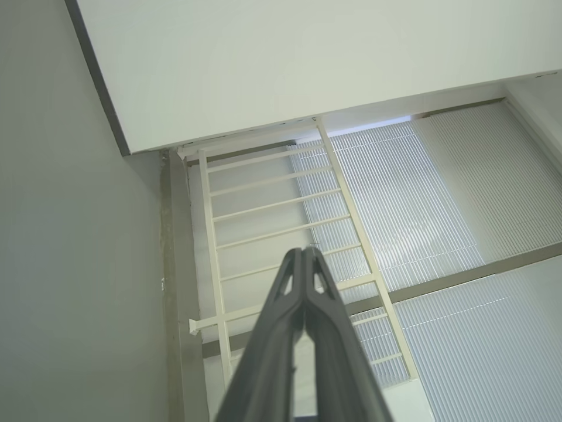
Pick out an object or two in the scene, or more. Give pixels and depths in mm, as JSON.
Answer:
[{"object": "white railing", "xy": [264, 206], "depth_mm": 1375}]

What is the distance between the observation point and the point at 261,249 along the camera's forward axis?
1.303 m

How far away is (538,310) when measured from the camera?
1.050m

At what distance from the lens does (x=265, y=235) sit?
4.316 ft

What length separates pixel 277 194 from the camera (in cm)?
139.0

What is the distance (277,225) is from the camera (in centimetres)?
132.6

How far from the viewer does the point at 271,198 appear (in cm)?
138.8

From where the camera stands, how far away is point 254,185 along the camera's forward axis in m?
1.424
